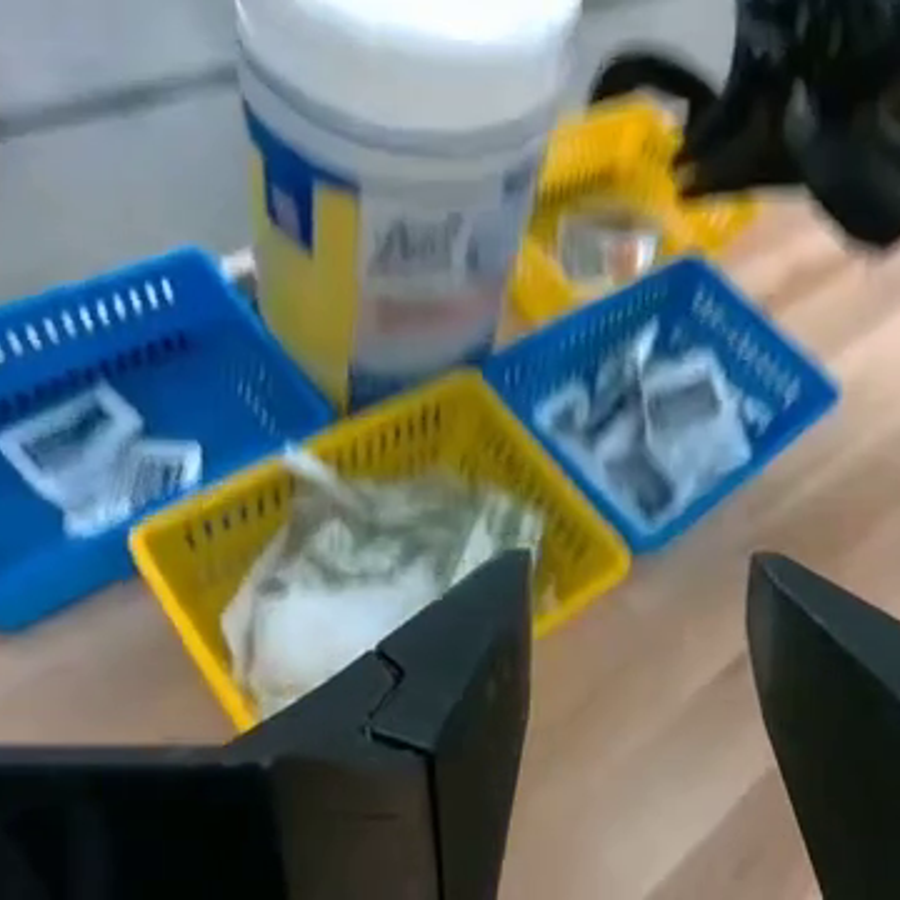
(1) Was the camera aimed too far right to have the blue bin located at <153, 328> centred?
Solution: yes
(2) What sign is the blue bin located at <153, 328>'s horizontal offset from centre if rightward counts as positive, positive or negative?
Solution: negative
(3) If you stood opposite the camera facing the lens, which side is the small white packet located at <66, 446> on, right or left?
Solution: right
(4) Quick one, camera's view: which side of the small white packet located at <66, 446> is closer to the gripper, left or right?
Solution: right
